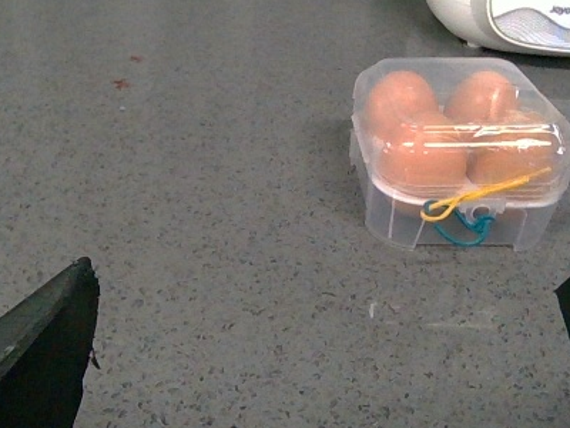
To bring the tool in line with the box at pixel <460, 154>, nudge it right.
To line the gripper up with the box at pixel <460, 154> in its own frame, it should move 76 mm right and 60 mm down.
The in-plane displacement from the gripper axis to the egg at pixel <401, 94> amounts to 56 mm right and 50 mm down.
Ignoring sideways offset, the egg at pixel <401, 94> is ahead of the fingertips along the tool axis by 198 mm.
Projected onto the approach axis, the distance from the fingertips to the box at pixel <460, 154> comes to 152 mm.
